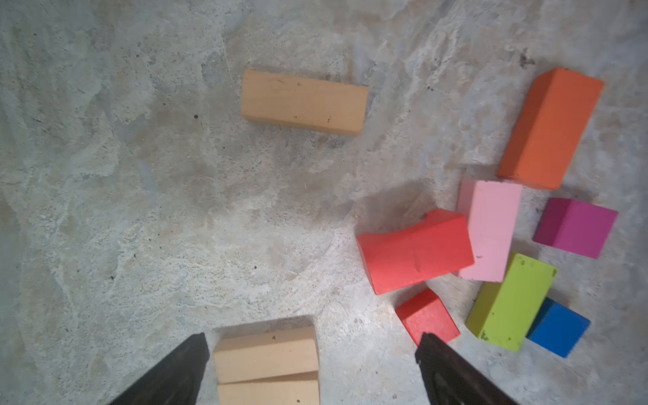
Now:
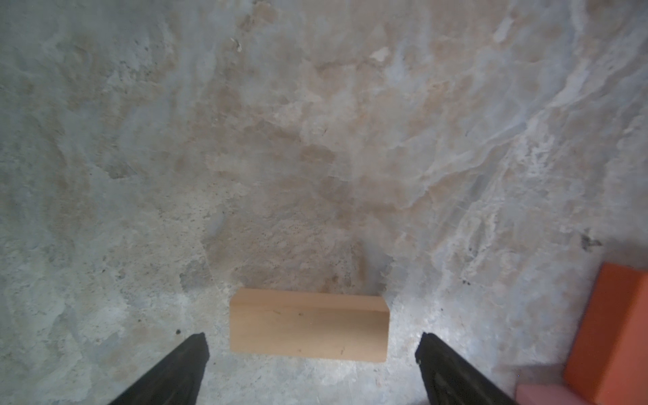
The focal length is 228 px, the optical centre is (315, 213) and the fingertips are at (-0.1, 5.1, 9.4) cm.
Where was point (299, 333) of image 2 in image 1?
[297, 101]
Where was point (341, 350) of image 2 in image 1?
[328, 118]
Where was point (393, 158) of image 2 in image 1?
out of view
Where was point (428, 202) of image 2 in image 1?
[406, 15]
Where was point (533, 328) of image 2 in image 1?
[478, 132]
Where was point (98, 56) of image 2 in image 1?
out of view
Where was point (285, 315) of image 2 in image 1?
[287, 84]
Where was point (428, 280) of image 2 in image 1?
[401, 84]
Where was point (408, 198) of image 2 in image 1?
[391, 10]
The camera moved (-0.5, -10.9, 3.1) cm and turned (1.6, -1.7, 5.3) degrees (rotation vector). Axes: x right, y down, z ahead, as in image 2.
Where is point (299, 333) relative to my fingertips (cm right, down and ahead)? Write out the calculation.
Match in image 1: (297, 101)
Lens distortion: small
Corrected for the turn = (297, 101) rotated by (-1.6, 1.7, -5.3) degrees = (294, 111)
Shift in y = 111 − 333 = -222 px
Pixels from centre = 111 − 213 = -102 px
Depth = (focal length × move down − pixels from centre × move ahead) / shift = (228 × (-10.9) − (-102) × 3.1) / (-222) = (-2485.2 − (-316.2)) / (-222) = -2169 / (-222) = 9.8 cm
Right of the camera ≈ -0.7 cm
Down from the camera ≈ 4.8 cm
From the fingertips = (right, down, depth) − fingertips = (-0.7, 4.8, 9.8) − (-0.1, 5.1, 9.4) = (-0.6, -0.3, 0.4) cm
Between the fingers? yes
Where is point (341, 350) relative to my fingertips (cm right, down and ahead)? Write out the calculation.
Match in image 1: (328, 118)
Lens distortion: small
Corrected for the turn = (328, 118) rotated by (-1.6, 1.7, -5.3) degrees = (326, 124)
Shift in y = 124 − 350 = -226 px
Pixels from centre = 124 − 213 = -89 px
Depth = (focal length × move down − pixels from centre × move ahead) / shift = (228 × (-10.9) − (-89) × 3.1) / (-226) = (-2485.2 − (-275.9)) / (-226) = -2209.3 / (-226) = 9.8 cm
Right of the camera ≈ 1.1 cm
Down from the camera ≈ 5.5 cm
From the fingertips = (right, down, depth) − fingertips = (1.1, 5.5, 9.8) − (-0.1, 5.1, 9.4) = (1.2, 0.4, 0.4) cm
Between the fingers? yes
